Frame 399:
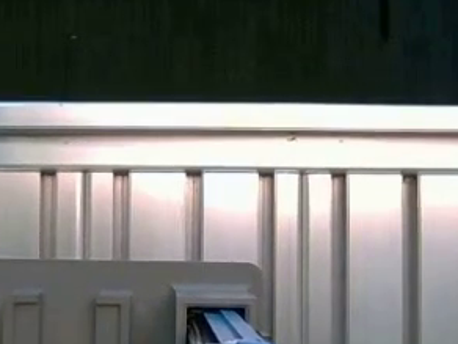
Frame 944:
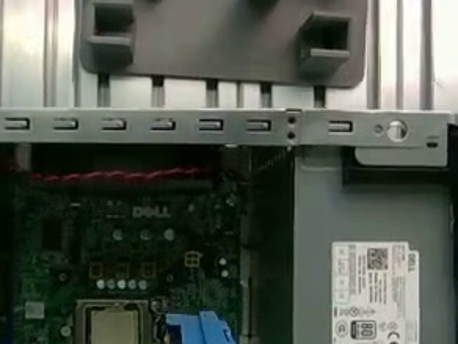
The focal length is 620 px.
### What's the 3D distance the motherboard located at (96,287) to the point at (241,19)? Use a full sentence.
The direct distance between the motherboard located at (96,287) and the point at (241,19) works out to 21.8 cm.

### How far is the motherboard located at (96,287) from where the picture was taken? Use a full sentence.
Along the camera's viewing axis, the motherboard located at (96,287) is 42.3 cm out.

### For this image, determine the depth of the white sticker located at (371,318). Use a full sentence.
The distance from the camera to the white sticker located at (371,318) comes out to 30.1 cm.

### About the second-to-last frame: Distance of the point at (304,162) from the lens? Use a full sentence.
Looking through the camera, the point at (304,162) is about 34.8 cm away.

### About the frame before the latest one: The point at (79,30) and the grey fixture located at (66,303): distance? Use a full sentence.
distance from the point at (79,30) to the grey fixture located at (66,303) is roughly 90.2 cm

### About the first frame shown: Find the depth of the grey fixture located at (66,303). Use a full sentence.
Relative to the camera, the grey fixture located at (66,303) sits at a depth of 31.7 cm.

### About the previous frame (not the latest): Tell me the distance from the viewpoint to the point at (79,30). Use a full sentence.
The camera sees the point at (79,30) at a depth of 113.7 cm.

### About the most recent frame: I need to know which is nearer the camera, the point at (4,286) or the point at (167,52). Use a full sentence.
Depth-wise, of the point at (4,286) and the point at (167,52), the nearer is the point at (4,286).

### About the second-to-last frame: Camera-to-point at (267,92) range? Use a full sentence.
The scene depth at the point at (267,92) is 116.1 cm.

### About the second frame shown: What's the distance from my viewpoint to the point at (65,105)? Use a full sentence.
The z-distance from the camera to the point at (65,105) is 44.5 cm.

